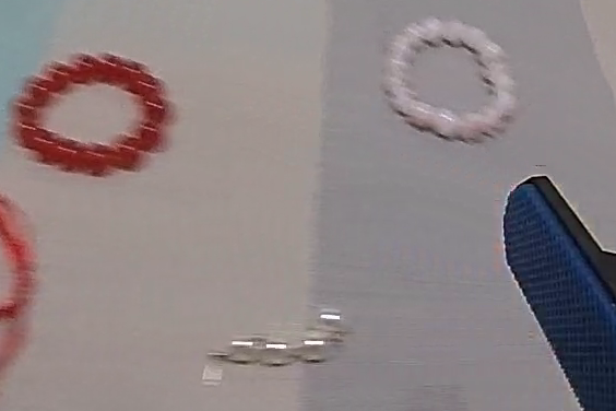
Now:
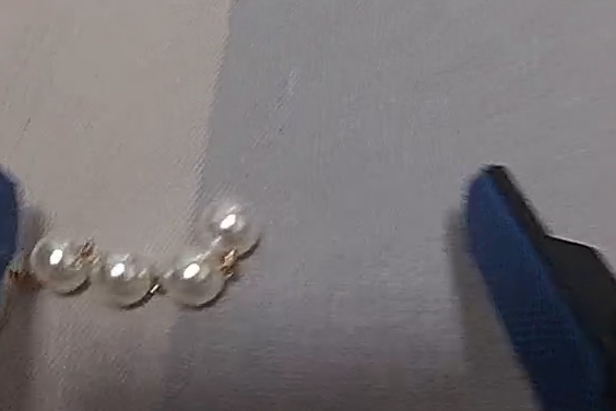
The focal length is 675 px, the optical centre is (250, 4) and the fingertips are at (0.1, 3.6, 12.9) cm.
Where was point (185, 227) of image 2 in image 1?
[304, 322]
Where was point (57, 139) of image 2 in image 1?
[222, 284]
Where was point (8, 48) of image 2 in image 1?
[185, 234]
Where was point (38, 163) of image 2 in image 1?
[213, 298]
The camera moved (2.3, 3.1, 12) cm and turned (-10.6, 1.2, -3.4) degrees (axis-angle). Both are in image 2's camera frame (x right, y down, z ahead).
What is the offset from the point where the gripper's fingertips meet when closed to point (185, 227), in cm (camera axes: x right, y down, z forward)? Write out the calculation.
In image 1: (304, 322)
Lens distortion: too large to triangulate
Depth ~ 13.0 cm
Right of the camera ~ -1.3 cm
Down from the camera ~ 4.5 cm
From the fingertips = (right, down, depth) - fingertips = (-1.3, 4.5, 13.0) - (0.1, 3.6, 12.9) = (-1.4, 0.9, 0.1) cm
Between the fingers? yes
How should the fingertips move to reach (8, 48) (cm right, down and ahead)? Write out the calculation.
In image 1: (185, 234)
Lens distortion: small
Corrected for the turn = (185, 234) rotated by (10.6, -1.2, 3.4) degrees = (164, 97)
Shift in x = 164 - 8 = 156 px
Pixels from centre = 164 - 250 = -86 px
Depth = (focal length * move right - pixels from centre * move ahead) / shift = (675 * 2.3 - (-86) * 12) / 156 = (1552.5 - (-1032)) / 156 = 2584.5 / 156 = 16.6 cm
Right of the camera ~ -6.2 cm
Down from the camera ~ 1.1 cm
From the fingertips = (right, down, depth) - fingertips = (-6.2, 1.1, 16.6) - (0.1, 3.6, 12.9) = (-6.3, -2.5, 3.7) cm
Between the fingers? no
